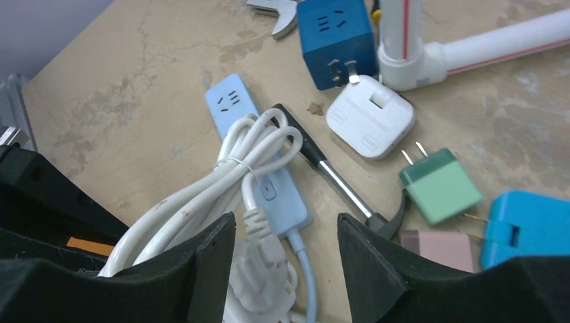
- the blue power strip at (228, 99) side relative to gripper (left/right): left
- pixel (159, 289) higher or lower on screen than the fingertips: lower
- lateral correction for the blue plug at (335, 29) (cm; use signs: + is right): 4
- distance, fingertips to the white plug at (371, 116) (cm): 14
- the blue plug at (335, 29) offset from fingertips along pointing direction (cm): 16
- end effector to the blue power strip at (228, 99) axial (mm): 168
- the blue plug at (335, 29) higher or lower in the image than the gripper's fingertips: higher
